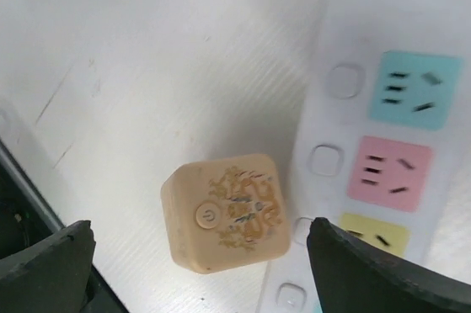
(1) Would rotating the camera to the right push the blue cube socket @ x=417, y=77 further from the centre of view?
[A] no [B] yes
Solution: [A] no
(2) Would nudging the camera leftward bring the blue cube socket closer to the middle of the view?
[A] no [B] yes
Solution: [A] no
